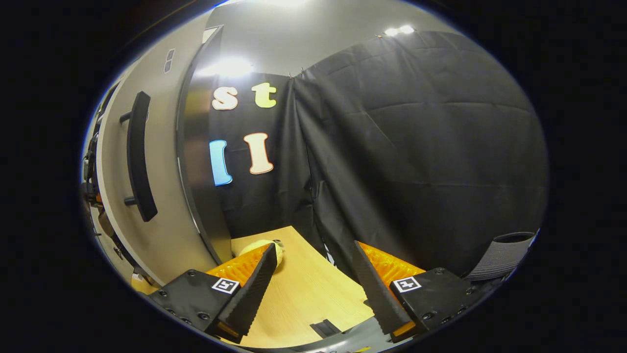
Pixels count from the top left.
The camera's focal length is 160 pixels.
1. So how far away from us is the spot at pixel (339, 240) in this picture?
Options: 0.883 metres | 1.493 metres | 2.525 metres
0.883 metres
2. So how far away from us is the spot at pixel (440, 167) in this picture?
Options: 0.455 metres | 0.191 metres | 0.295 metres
0.455 metres
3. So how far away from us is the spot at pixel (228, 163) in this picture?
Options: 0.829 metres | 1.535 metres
0.829 metres
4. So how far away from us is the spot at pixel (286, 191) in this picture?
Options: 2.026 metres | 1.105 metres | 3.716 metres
1.105 metres
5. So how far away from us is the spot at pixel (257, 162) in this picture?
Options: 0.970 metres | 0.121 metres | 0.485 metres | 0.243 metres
0.970 metres
